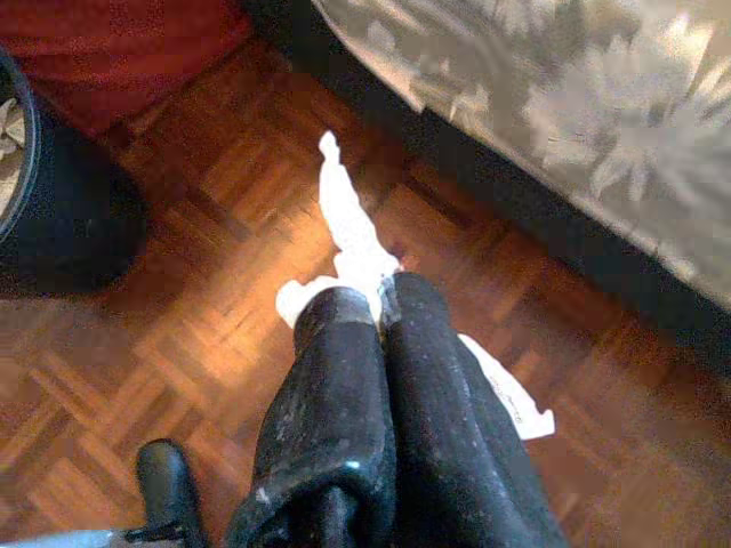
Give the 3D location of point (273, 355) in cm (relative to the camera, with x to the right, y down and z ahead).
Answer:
(-13.2, 12.6, 67.5)

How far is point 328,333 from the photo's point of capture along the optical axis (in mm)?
69

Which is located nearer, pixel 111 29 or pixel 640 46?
pixel 640 46

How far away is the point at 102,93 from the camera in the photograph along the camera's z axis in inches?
25.98

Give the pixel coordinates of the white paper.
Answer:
(353,257)

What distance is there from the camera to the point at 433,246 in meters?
0.70

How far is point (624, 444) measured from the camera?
0.67m

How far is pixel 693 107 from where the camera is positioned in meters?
0.34

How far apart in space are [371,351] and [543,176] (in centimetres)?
50.4

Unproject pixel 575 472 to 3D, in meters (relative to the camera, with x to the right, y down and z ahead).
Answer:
(0.305, 0.292, 0.661)

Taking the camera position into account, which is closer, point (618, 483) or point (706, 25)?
point (706, 25)

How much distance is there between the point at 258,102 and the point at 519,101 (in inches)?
17.60

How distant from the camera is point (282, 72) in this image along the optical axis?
2.445 feet

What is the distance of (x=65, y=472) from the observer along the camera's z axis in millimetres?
660

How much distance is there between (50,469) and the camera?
661 mm

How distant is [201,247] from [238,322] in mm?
130

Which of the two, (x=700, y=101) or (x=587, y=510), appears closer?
(x=700, y=101)

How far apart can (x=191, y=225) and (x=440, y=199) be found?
1.267 feet
